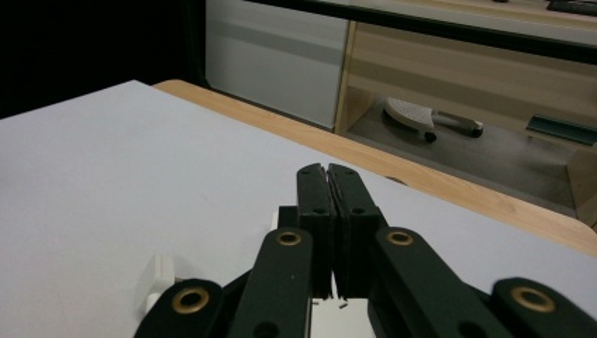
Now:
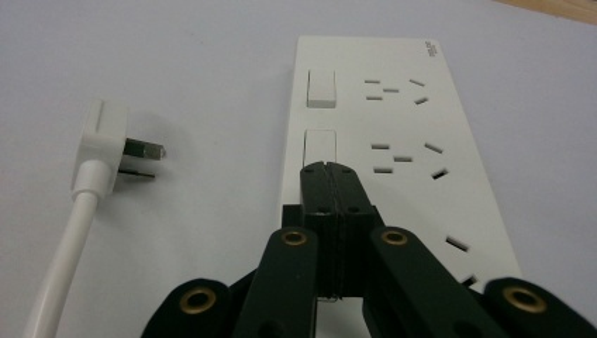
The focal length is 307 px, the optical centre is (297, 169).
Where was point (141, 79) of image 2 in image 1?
[172, 230]
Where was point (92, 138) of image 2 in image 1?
[159, 281]
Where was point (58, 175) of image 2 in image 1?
[120, 297]
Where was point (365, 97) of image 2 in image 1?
hidden
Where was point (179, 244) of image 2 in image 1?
out of view
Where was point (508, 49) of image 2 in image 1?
[402, 216]
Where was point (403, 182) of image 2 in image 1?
[324, 308]
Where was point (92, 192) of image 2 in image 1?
hidden
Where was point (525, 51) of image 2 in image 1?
[411, 217]
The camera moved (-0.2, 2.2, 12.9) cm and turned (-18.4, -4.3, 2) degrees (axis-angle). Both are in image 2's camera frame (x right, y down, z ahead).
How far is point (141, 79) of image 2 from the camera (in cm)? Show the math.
Same point in image 1: (172, 230)
Lens distortion: small
With the camera's turn undone = (172, 230) rotated by (18.4, 4.3, -2) degrees = (200, 134)
Parallax in x = 200 - 141 = 59 px
Pixels from centre = 200 - 297 = -97 px
Depth = (focal length × move right - pixels from centre × move ahead) / parallax = (307 × (-0.2) - (-97) × 12.9) / 59 = (-61.4 - (-1251.3)) / 59 = 1189.9 / 59 = 20.2 cm
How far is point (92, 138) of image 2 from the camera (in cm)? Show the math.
Same point in image 1: (159, 281)
Lens distortion: small
With the camera's turn undone = (159, 281) rotated by (18.4, 4.3, -2) degrees = (195, 180)
Parallax in x = 195 - 92 = 103 px
Pixels from centre = 195 - 297 = -102 px
Depth = (focal length × move right - pixels from centre × move ahead) / parallax = (307 × (-0.2) - (-102) × 12.9) / 103 = (-61.4 - (-1315.8)) / 103 = 1254.4 / 103 = 12.2 cm
